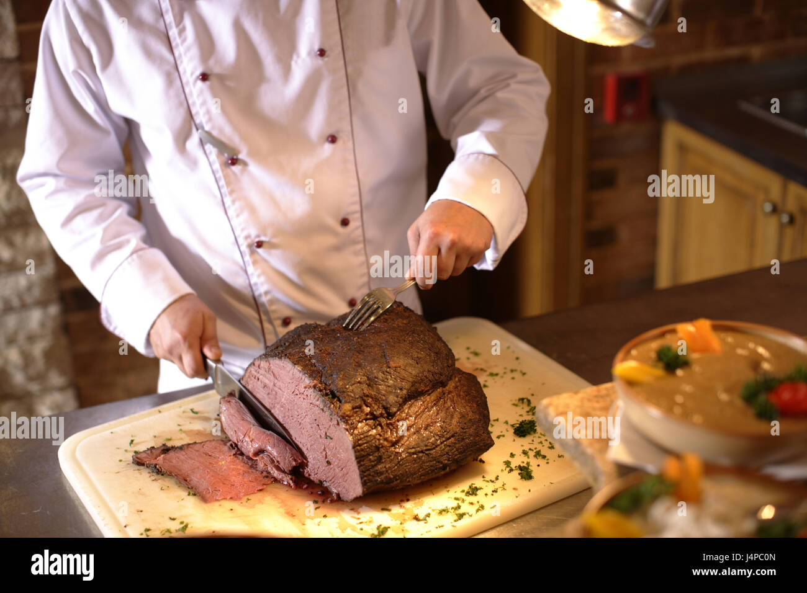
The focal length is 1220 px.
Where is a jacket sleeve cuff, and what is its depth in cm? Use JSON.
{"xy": [486, 199], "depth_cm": 138.6}
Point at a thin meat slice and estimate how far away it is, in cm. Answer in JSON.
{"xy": [207, 468], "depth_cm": 127.0}
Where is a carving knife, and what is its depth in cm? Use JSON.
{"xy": [246, 399], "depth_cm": 134.1}
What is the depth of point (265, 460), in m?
1.28
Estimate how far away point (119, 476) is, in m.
1.28
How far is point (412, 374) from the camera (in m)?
1.27
